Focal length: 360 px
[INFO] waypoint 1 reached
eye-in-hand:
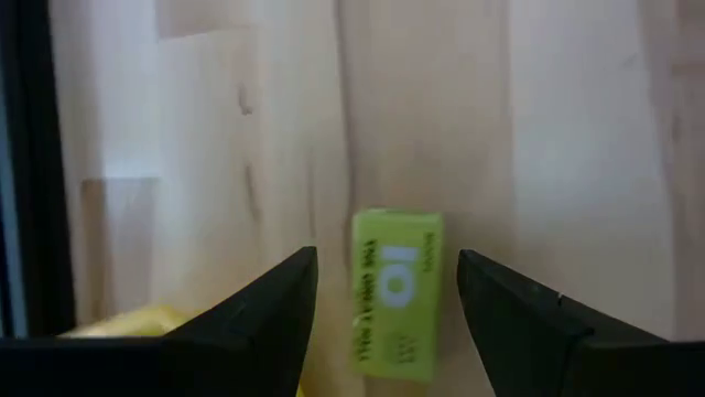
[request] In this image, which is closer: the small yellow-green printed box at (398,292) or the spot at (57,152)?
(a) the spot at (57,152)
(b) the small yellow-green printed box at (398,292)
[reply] b
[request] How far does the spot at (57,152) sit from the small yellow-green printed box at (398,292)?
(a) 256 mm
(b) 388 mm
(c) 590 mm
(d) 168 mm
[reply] d
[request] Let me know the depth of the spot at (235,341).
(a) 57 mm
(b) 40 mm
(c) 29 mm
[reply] a
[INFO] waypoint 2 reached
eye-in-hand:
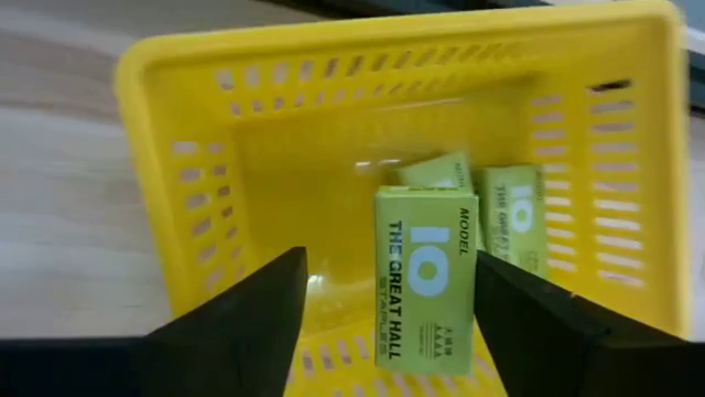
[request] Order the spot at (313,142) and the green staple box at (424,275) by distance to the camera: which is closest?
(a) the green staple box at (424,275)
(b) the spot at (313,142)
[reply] a
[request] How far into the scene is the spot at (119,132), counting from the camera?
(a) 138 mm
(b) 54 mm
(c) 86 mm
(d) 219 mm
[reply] a
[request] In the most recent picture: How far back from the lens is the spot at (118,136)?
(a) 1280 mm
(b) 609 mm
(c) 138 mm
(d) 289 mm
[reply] c
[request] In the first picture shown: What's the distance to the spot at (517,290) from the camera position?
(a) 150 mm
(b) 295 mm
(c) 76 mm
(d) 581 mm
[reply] c
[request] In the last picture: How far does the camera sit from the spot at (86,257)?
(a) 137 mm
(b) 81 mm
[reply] a
